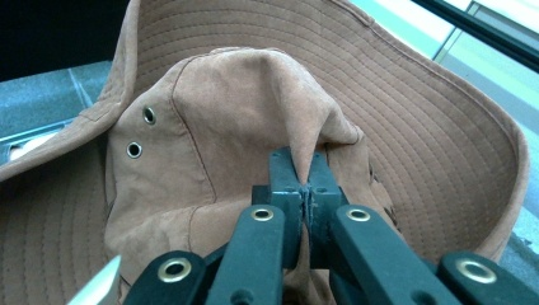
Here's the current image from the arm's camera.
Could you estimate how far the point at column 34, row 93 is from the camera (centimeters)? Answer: Depth: 135.2 cm.
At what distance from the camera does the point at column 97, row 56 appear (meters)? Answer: Roughly 1.399 m from the viewpoint.
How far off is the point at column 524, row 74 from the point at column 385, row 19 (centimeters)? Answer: About 63.2 cm, straight-line.
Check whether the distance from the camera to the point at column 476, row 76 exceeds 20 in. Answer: yes
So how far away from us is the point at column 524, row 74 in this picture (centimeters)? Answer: Estimated at 112.5 cm.
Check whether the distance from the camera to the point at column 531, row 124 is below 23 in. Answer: no
